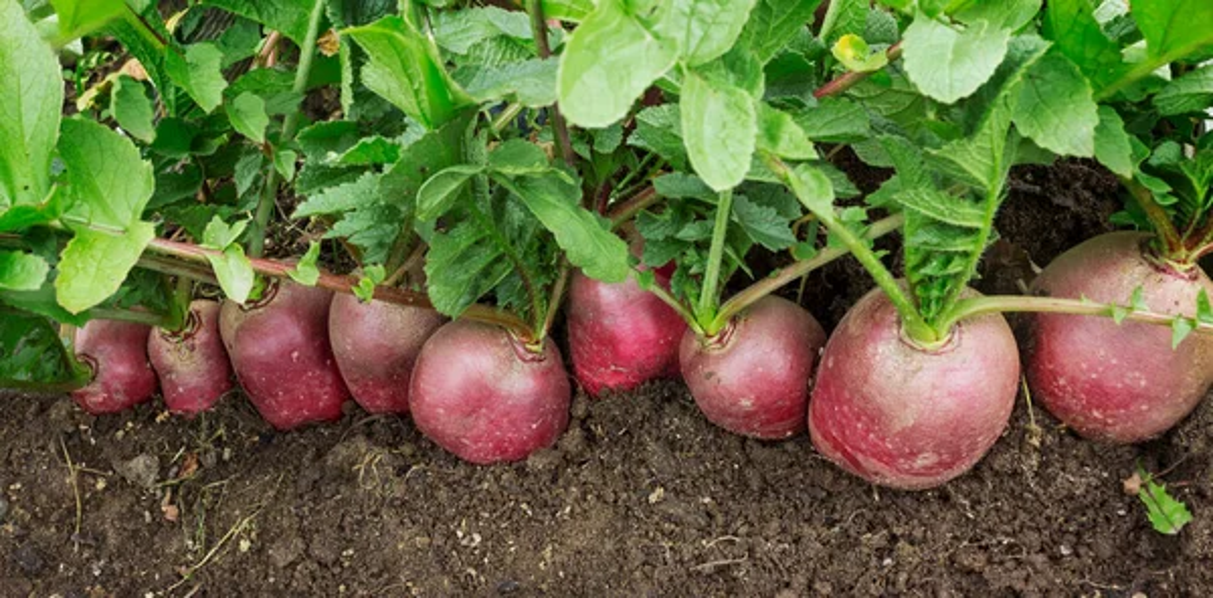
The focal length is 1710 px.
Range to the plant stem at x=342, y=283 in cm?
39.2 cm
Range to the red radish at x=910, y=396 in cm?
38.2 cm
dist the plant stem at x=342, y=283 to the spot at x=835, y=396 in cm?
11.6 cm
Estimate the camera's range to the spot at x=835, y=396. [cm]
39.6 cm
